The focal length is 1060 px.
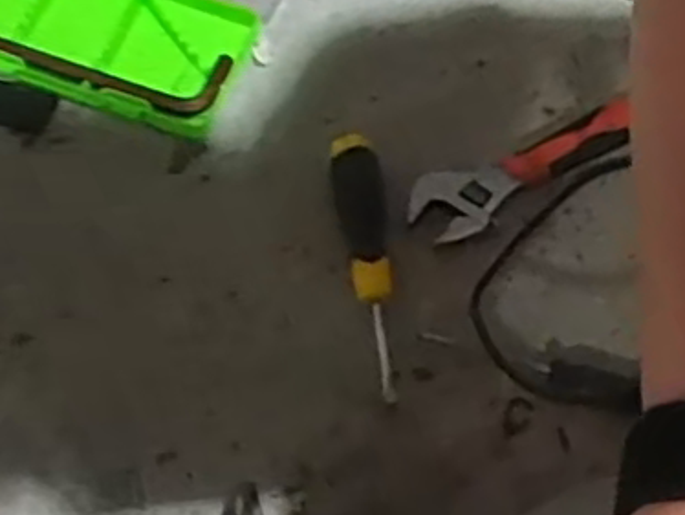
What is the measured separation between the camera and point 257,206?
630mm

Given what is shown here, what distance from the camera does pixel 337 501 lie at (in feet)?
1.801

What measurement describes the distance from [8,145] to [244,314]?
0.181 m

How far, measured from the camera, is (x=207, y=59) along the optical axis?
66.5cm

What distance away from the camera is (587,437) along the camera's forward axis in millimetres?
561

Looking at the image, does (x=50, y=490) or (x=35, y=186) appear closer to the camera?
(x=50, y=490)

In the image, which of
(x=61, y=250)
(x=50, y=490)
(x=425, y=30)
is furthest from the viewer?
(x=425, y=30)

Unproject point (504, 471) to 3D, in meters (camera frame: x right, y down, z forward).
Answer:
(0.086, 0.113, 0.556)

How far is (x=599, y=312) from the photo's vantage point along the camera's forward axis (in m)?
0.603

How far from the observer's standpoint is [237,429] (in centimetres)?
56.2

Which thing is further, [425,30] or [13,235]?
[425,30]

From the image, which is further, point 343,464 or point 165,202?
point 165,202

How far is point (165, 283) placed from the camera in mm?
605

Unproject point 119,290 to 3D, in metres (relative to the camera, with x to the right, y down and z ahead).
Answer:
(-0.123, 0.018, 0.597)

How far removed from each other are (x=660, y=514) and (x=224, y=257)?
42.2 cm

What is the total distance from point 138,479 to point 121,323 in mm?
88

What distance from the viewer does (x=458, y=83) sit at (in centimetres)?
67.0

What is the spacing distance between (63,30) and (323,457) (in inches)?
12.52

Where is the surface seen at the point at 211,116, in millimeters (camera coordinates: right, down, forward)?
(-78, -84, 644)

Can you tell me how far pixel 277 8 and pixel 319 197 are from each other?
0.146 metres

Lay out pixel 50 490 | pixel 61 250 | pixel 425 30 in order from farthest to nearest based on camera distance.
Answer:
pixel 425 30 > pixel 61 250 > pixel 50 490

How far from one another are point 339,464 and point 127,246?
0.580 ft

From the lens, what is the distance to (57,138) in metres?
0.643
